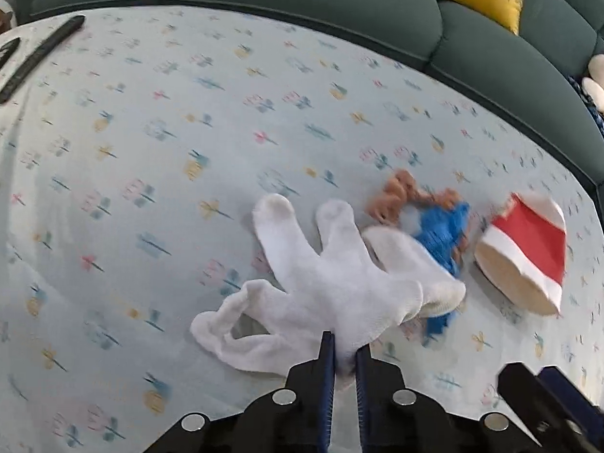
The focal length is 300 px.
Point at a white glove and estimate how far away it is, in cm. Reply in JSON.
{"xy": [338, 281], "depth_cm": 13.9}
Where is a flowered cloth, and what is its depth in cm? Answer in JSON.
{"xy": [125, 151], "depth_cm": 15.0}
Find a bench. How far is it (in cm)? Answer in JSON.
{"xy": [100, 248], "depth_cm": 12.9}
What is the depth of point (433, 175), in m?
0.225
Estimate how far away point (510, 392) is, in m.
0.115
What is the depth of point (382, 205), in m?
0.179
